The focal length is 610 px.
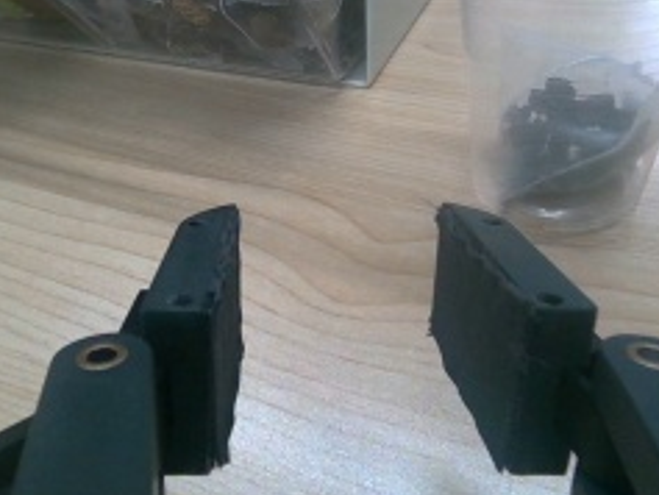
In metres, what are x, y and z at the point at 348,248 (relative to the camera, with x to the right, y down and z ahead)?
(0.006, 0.000, 0.185)

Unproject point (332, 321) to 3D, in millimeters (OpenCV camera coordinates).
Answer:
(0, 20, 169)

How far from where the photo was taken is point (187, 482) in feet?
0.470

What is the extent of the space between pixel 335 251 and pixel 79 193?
0.105 metres

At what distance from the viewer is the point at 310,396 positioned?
0.155 metres

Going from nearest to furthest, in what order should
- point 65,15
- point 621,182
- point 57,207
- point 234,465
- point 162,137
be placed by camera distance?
point 234,465 → point 621,182 → point 57,207 → point 162,137 → point 65,15

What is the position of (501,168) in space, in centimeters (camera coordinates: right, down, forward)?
(4.9, -2.3, 17.5)

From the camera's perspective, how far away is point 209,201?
208mm

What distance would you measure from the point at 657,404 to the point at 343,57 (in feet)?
0.639

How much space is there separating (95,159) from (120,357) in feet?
0.603

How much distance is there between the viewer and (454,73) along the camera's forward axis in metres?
0.239

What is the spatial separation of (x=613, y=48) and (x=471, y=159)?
0.251 ft

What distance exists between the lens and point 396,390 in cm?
15.3

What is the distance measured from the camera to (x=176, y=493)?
0.142 metres

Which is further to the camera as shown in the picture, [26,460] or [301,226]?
[301,226]

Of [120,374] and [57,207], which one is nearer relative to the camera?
[120,374]

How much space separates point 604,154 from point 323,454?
102 mm

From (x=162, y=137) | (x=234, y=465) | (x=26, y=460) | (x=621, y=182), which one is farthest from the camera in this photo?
(x=162, y=137)

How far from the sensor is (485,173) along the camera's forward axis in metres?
0.184

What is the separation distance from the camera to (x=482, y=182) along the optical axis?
0.188 m

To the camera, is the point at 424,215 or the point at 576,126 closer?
the point at 576,126

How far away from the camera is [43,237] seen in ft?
0.678

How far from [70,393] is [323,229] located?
0.133 m
